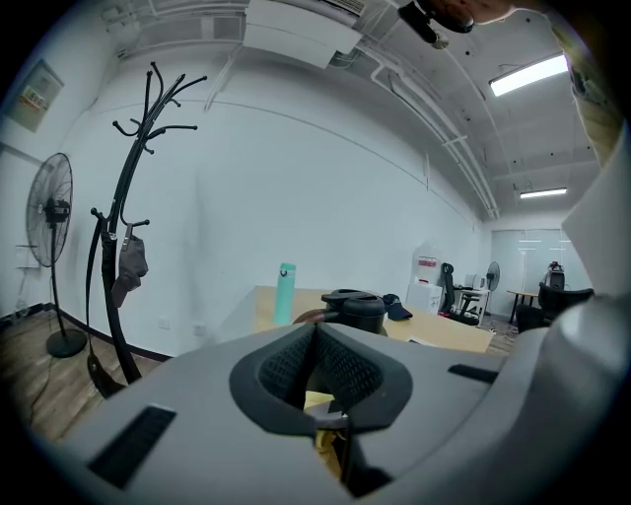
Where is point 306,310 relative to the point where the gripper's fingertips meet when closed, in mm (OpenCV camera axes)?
(-49, 246, 585)

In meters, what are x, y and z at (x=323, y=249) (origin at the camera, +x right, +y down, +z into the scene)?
(0.077, 0.003, 1.216)

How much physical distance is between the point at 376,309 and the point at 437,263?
1928mm

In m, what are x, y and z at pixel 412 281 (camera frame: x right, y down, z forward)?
(1.268, 0.427, 1.710)

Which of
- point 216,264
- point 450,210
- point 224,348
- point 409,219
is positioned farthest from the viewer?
point 450,210

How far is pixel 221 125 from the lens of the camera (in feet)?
2.804

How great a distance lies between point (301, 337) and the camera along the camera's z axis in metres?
0.091

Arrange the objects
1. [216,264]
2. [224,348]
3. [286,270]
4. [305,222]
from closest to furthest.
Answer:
1. [224,348]
2. [286,270]
3. [216,264]
4. [305,222]

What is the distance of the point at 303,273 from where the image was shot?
3.780 ft

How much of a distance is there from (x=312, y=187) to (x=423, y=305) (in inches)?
71.22

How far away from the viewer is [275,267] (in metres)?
1.067

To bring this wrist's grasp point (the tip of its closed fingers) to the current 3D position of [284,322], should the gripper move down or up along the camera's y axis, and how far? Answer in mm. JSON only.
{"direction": "down", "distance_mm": 225}

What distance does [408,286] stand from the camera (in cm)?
170.4

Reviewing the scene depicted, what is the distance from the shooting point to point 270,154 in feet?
3.358

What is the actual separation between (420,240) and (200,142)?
2566 millimetres

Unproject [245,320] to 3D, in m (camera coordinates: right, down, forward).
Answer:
(-0.503, 0.526, 0.983)

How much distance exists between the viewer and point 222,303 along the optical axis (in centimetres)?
91.8

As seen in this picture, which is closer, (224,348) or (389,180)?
(224,348)

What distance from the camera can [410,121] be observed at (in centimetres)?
163.7

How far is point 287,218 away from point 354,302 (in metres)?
0.972

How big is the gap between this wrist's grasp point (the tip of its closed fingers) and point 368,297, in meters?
0.148

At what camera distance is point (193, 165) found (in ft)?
2.638

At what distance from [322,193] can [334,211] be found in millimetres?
180

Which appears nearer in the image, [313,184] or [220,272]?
[220,272]

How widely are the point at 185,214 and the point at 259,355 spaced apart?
1152 millimetres

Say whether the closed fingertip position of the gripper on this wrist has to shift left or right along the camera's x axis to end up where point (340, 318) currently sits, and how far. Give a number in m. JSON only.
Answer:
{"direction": "right", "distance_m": 0.030}

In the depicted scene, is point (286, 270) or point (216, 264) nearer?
point (286, 270)
